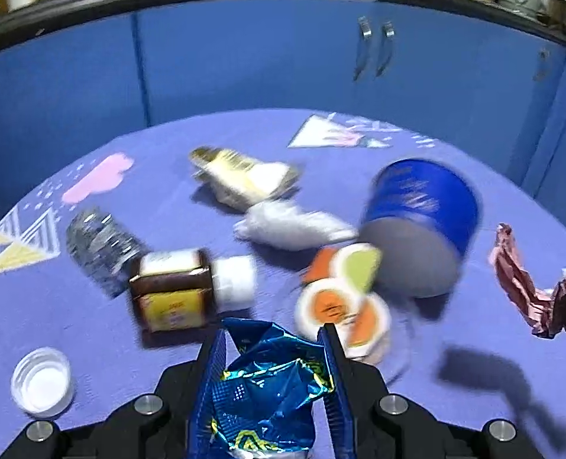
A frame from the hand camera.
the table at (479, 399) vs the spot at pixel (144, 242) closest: the table at (479, 399)
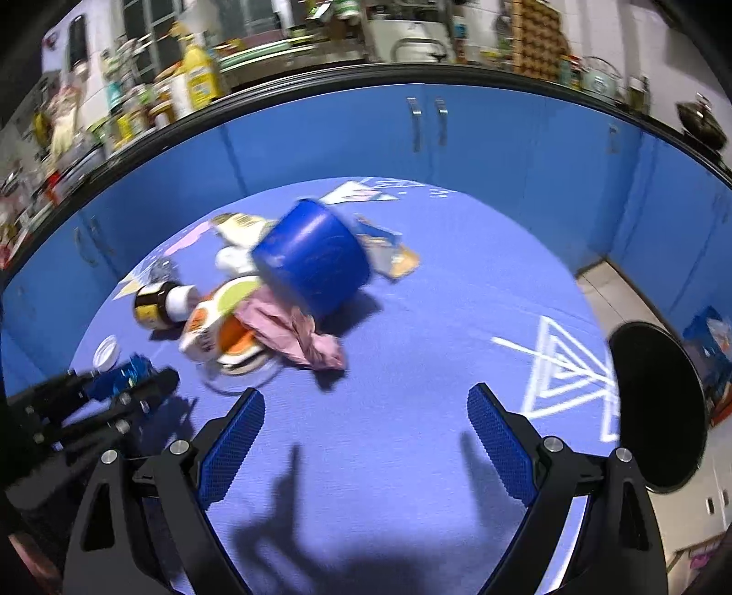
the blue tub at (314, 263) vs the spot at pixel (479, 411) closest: the spot at pixel (479, 411)
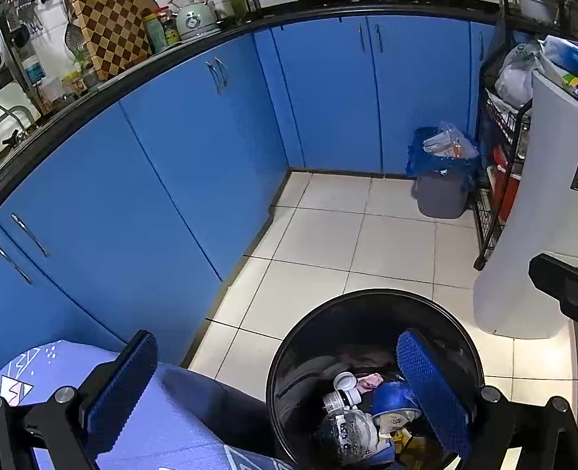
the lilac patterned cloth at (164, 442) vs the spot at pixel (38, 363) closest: the lilac patterned cloth at (164, 442)
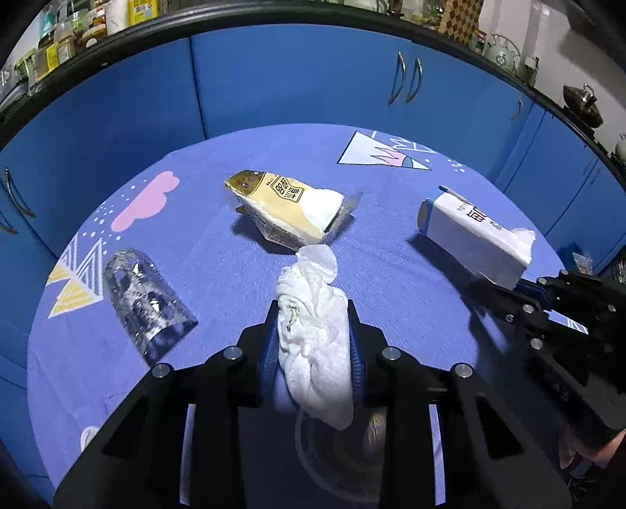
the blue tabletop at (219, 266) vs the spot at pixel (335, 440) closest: the spot at pixel (335, 440)
